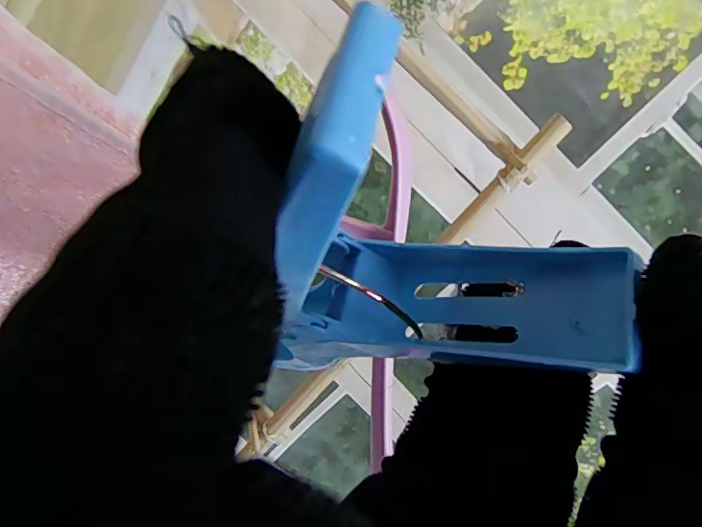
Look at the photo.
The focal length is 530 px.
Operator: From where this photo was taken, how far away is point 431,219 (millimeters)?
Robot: The depth of point 431,219 is 566 mm.
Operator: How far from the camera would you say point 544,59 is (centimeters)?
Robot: From where the picture was taken, point 544,59 is about 46.1 cm away.
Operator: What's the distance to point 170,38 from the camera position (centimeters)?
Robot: Point 170,38 lies at roughly 60.7 cm from the camera.
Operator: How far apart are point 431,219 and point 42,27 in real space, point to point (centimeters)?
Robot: Going straight from point 431,219 to point 42,27 covers 39.0 cm.
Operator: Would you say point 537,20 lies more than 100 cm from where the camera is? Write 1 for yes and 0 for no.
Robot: 0
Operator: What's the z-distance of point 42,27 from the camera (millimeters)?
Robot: From the lens, point 42,27 is about 505 mm away.
